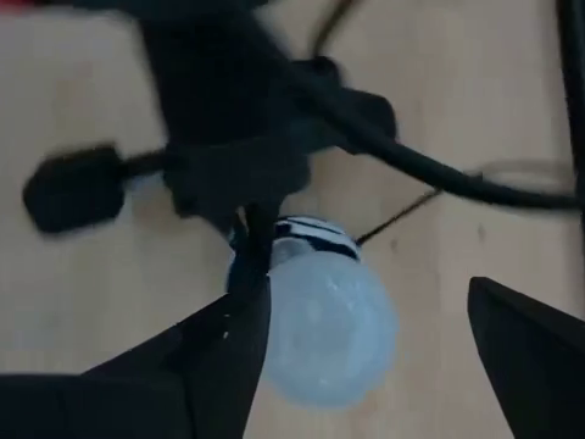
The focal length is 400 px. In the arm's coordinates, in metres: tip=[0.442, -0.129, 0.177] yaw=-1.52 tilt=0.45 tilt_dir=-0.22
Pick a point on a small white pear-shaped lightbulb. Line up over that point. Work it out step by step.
Small white pear-shaped lightbulb: pixel (326, 320)
Going straight down, the gripper lands at: (345, 277)
Error right in the image: about -0.008 m
Error up in the image: about -0.016 m
Image right, in the arm's axes = (cos(yaw), sin(yaw)) = (cos(-1.52), sin(-1.52)) = (0.051, -0.999)
Image up, in the arm's axes = (-sin(yaw), cos(yaw)) = (0.999, 0.051)
Move = error right * image right + error up * image up = -0.008 * (0.051, -0.999) + (-0.016) * (0.999, 0.051) = (-0.016, 0.007) m
Goal = tip + move = (0.442, -0.129) + (-0.016, 0.007) = (0.426, -0.122) m
Distance to move = sqrt((-0.016)^2 + 0.007^2) = 0.017 m
Lined up to begin with (within 0.02 m)? 0.017 < 0.02, so yes
